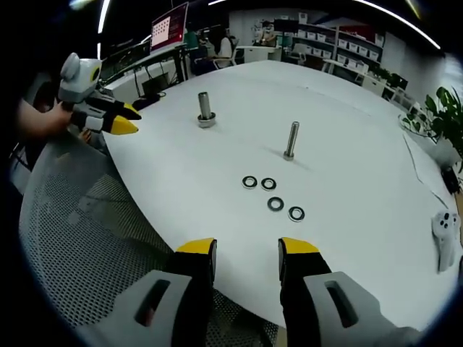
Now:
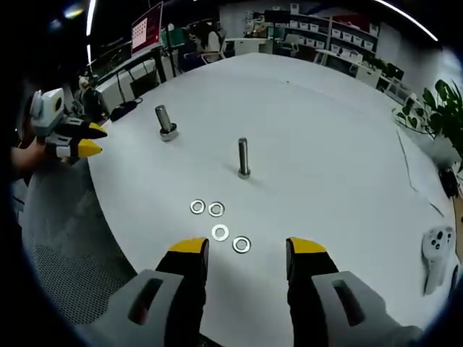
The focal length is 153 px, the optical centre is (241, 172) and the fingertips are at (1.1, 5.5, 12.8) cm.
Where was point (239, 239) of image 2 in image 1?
[293, 209]
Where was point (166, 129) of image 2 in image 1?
[205, 115]
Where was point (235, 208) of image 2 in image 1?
[287, 184]
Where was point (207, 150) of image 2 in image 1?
[248, 136]
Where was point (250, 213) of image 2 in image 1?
[299, 188]
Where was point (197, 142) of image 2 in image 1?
[237, 129]
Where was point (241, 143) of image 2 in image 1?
[295, 126]
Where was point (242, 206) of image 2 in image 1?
[291, 182]
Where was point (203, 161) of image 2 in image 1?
[247, 145]
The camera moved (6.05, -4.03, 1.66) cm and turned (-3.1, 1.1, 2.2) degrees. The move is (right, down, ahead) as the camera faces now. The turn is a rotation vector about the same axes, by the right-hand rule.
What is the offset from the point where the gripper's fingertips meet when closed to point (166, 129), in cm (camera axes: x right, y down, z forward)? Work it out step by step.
Match in image 1: (205, 115)
Lens distortion: too large to triangulate
Estimated depth ~ 24.7 cm
Right of the camera ~ -13.8 cm
Down from the camera ~ -8.0 cm
Offset = (right, down, depth) - fingertips = (-13.8, -8.0, 24.7) - (1.1, 5.5, 12.8) = (-14.9, -13.5, 11.9) cm
Between the fingers? no
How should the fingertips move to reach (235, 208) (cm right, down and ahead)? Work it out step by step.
Match in image 1: (287, 184)
Lens distortion: small
Without the rotation = (287, 184) rotated by (3.1, -1.1, -2.2) degrees = (284, 174)
Parallax in x = 284 - 235 = 49 px
Pixels from centre = 284 - 241 = 43 px
Depth = (focal length * move right - pixels from centre * move ahead) / parallax = (153 * 6.05 - 43 * 1.66) / 49 = (925.65 - 71.38) / 49 = 854.27 / 49 = 17.4 cm
Right of the camera = (x - centre x) * depth / focal length = (235 - 241) * 17.4 / 153 = -0.7 cm
Down from the camera = (y - centre y) * depth / focal length = (208 - 172) * 17.4 / 153 = 4.1 cm
Offset = (right, down, depth) - fingertips = (-0.7, 4.1, 17.4) - (1.1, 5.5, 12.8) = (-1.8, -1.4, 4.6) cm
Between the fingers? no
